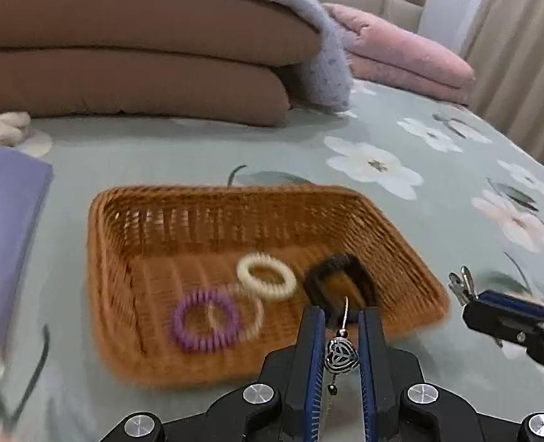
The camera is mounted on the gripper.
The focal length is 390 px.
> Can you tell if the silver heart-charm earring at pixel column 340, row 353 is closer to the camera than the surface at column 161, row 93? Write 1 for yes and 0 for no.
1
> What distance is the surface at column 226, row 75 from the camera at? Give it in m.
about 0.62 meters
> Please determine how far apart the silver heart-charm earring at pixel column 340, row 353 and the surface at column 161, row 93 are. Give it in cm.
about 55 centimeters
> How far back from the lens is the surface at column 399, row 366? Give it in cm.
about 9 centimeters
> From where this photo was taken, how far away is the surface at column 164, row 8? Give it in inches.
about 20 inches
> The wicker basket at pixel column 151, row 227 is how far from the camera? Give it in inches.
about 14 inches
